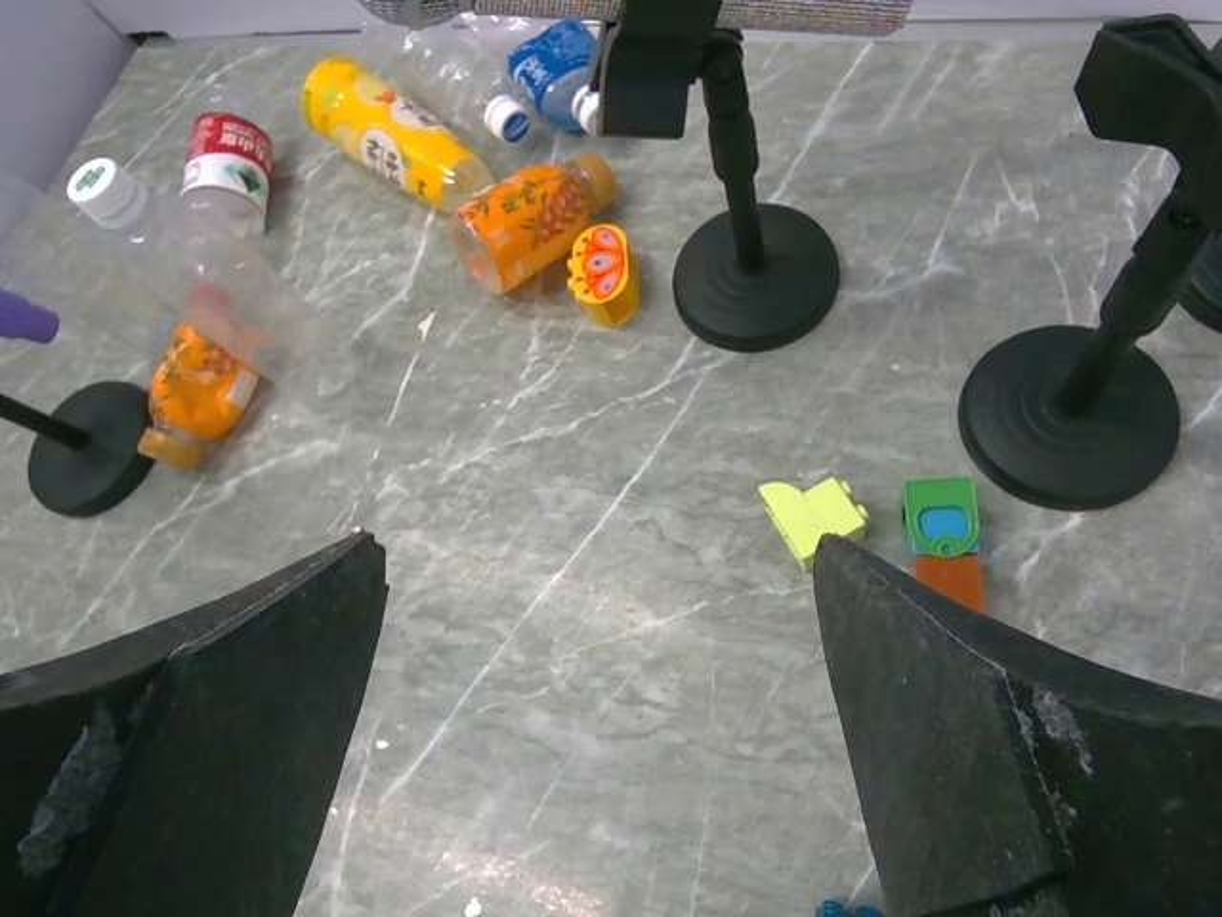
Tell me the distance from the viewpoint to the white cap at (104, 190). Reply in plain English. The white cap at (104, 190) sits 37.9 centimetres from the camera.
Checking: how far is the bottle at (524, 224) from my camera right now? Reply in plain English. Looking through the camera, the bottle at (524, 224) is about 49.7 centimetres away.
From this photo, how wide is the bottle at (524, 224)? Reply in plain English. The true width of the bottle at (524, 224) is 6.1 centimetres.
